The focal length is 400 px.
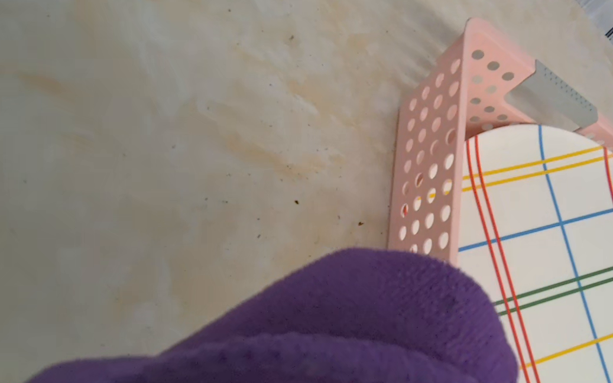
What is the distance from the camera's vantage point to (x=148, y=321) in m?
0.21

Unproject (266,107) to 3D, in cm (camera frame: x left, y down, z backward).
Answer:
(2.0, -4.5, -25.9)

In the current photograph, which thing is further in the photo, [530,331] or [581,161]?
[581,161]

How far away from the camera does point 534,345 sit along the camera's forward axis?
0.24m

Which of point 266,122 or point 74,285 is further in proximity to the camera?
point 266,122

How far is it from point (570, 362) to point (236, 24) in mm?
303

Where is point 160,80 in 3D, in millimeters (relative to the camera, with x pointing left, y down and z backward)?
(69, -50, -240)

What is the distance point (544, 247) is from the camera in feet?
0.86

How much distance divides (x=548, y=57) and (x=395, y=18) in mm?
220

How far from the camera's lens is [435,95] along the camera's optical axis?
0.25 m

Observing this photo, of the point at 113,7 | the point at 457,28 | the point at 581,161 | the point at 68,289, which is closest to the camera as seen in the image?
the point at 68,289

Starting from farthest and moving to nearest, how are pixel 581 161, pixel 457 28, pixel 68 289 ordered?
pixel 457 28 → pixel 581 161 → pixel 68 289

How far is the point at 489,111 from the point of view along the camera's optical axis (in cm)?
28.3

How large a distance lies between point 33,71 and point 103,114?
2.7cm

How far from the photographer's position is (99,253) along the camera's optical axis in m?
0.21

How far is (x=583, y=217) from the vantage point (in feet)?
0.88

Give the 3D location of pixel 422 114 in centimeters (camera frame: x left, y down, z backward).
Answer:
(-8.0, -4.8, -26.6)

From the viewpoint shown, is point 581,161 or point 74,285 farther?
point 581,161

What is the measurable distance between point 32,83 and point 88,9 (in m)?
0.04

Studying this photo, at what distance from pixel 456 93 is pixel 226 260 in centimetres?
15.7

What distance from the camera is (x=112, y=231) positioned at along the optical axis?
212 mm

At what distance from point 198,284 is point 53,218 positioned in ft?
0.21

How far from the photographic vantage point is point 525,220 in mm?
268
